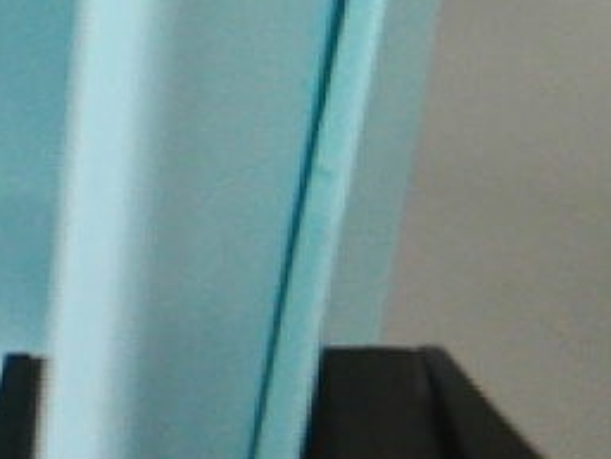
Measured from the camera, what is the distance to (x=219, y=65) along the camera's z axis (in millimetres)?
75

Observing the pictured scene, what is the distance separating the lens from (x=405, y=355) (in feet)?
0.36

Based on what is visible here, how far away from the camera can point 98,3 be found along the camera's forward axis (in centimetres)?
6.5

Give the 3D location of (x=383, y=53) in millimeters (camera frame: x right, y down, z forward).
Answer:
(8, -17, 116)

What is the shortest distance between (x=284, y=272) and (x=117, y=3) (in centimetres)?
4.4

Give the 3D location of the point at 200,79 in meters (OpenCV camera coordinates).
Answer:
(-0.006, -0.009, 0.071)

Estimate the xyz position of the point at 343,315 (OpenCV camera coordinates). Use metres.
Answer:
(0.004, 0.009, 0.130)

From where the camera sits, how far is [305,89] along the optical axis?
0.11 metres

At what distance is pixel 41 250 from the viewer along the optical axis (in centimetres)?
18.4

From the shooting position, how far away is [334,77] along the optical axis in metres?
0.11

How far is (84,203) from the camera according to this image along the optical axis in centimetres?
6.9

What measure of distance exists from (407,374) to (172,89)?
4.8cm

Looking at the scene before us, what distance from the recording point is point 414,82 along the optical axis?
43.2cm

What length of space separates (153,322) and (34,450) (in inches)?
1.21

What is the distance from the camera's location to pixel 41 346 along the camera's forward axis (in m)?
0.19
